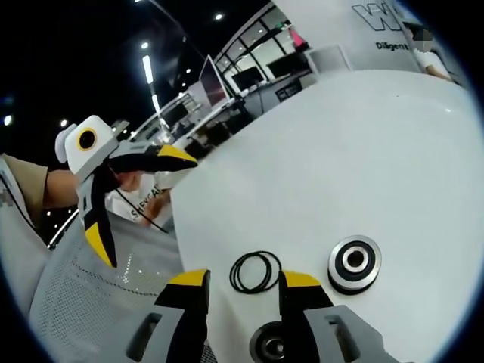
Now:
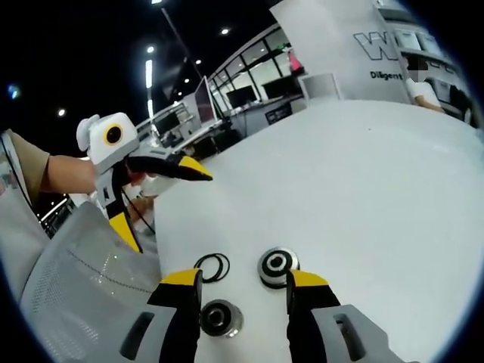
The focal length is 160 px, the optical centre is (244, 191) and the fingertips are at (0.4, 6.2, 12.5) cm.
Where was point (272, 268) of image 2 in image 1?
[350, 268]
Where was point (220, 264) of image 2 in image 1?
[267, 265]
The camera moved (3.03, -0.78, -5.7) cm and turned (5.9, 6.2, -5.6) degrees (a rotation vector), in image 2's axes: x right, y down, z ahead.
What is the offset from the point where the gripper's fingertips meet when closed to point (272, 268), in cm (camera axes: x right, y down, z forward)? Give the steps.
Same point in image 1: (350, 268)
Lens distortion: too large to triangulate
Depth by eye ≈ 14.0 cm
Right of the camera ≈ 2.7 cm
Down from the camera ≈ 7.4 cm
Offset = (right, down, depth) - fingertips = (2.7, 7.4, 14.0) - (0.4, 6.2, 12.5) = (2.3, 1.2, 1.5) cm
If I closed now, would that point be between the fingertips? maybe
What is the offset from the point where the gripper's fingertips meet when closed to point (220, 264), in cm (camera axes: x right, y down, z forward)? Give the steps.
Same point in image 1: (267, 265)
Lens distortion: small
Corrected for the turn = (267, 265) rotated by (-5.9, -6.2, 5.6) degrees = (242, 287)
Parallax in y = 287 - 264 = 23 px
Pixels from centre = 287 - 191 = 96 px
Depth = (focal length × move down - pixels from centre × move ahead) / parallax = (160 × (-0.78) - 96 × (-5.7)) / 23 = (-124.8 - (-547.2)) / 23 = 422.4 / 23 = 18.4 cm
Right of the camera ≈ -2.9 cm
Down from the camera ≈ 9.0 cm
Offset = (right, down, depth) - fingertips = (-2.9, 9.0, 18.4) - (0.4, 6.2, 12.5) = (-3.3, 2.8, 5.9) cm
If I closed now, would that point be between the fingertips? no
